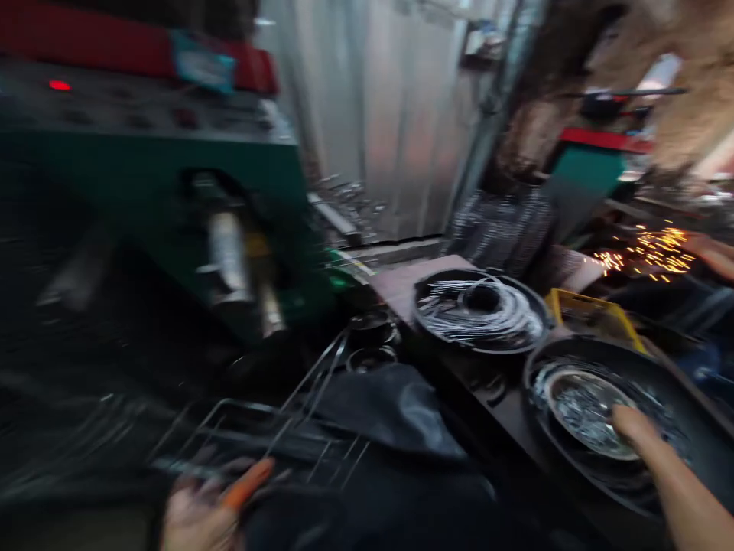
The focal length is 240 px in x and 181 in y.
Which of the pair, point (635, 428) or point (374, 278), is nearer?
point (635, 428)

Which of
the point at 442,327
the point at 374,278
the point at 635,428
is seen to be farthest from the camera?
the point at 374,278

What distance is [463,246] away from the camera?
1255 mm

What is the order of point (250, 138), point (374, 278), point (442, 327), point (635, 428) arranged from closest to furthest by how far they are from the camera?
point (635, 428) < point (250, 138) < point (442, 327) < point (374, 278)

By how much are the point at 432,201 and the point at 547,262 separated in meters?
0.91

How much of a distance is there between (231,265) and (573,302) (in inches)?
71.06

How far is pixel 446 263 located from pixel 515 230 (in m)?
0.58

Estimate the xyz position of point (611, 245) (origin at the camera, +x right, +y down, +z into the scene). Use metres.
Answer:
(1.674, -0.280, 1.333)

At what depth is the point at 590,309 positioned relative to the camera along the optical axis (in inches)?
48.53

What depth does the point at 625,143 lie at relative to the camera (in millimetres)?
898

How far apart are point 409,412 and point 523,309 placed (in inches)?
16.15

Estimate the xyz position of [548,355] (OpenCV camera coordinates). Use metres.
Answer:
(0.464, 0.276, 0.530)

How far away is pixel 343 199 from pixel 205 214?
362mm

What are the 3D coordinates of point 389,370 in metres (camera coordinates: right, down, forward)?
(0.056, 0.295, 0.567)

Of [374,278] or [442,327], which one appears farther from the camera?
[374,278]

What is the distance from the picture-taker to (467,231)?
1216 mm

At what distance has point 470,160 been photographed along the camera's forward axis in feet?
4.36

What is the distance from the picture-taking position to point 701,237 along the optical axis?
81.8 cm

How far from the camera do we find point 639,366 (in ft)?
1.51

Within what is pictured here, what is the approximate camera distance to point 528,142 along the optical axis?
1513mm

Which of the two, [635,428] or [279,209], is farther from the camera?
[279,209]

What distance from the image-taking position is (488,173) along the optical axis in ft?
4.69

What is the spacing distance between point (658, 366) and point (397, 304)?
0.70 metres
